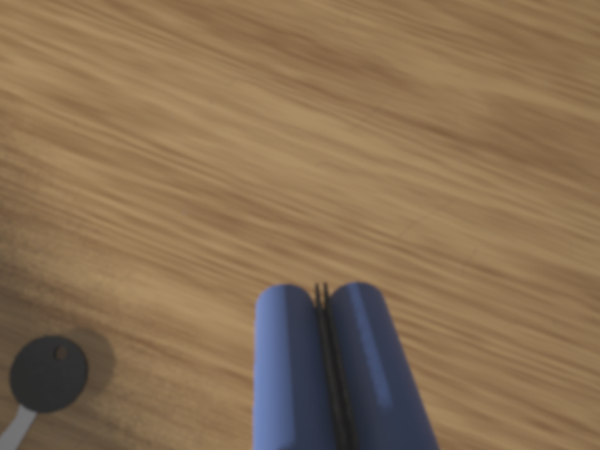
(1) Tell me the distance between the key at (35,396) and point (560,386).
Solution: Roughly 15.9 centimeters.
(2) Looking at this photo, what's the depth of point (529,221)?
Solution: It's 19.4 centimeters away.
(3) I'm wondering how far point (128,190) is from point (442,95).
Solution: Best guess: 11.4 centimeters.
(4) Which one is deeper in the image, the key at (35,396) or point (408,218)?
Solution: Point (408,218) is more distant.
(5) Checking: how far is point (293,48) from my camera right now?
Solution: It's about 19.7 centimeters away.
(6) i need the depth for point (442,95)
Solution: The camera is 20.0 centimeters from point (442,95).
